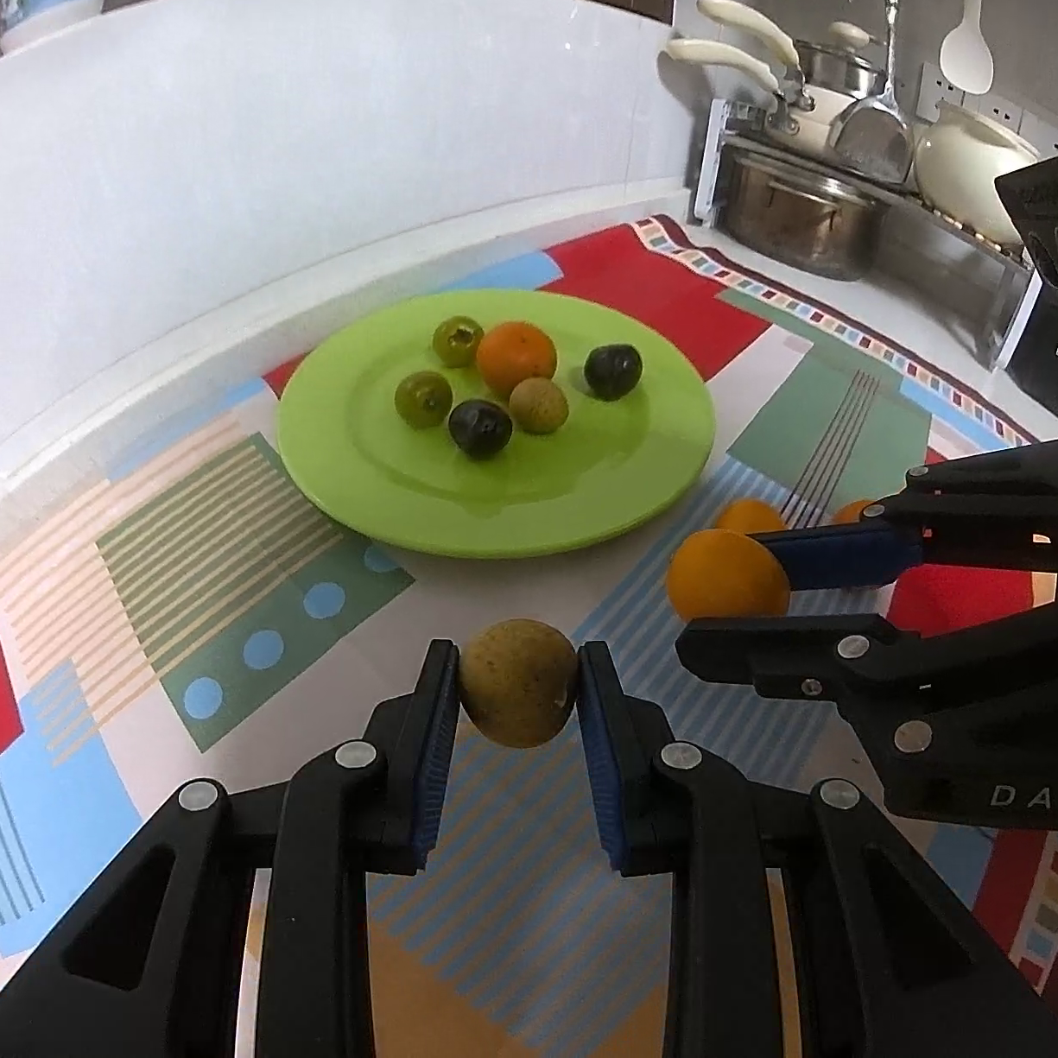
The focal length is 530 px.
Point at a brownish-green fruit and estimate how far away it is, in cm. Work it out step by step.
Location: (516, 666)
Edge pixels: (518, 619), (518, 747)
Size in the image = 747 - 619 = 128 px
Actual size ≈ 2.8 cm
Depth = focal length * actual size / size in the image = 530 * 2.8 / 128 = 11.6 cm
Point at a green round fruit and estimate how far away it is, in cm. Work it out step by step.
Location: (425, 393)
Edge pixels: (423, 371), (423, 428)
Size in the image = 428 - 371 = 57 px
Actual size ≈ 2.8 cm
Depth = focal length * actual size / size in the image = 530 * 2.8 / 57 = 26.0 cm
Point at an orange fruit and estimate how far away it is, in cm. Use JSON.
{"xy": [722, 573], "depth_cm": 13.0}
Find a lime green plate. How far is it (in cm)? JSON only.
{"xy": [564, 490], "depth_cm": 22.7}
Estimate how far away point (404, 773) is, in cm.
7.6
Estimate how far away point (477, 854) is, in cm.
13.7
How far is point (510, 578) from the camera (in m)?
0.20
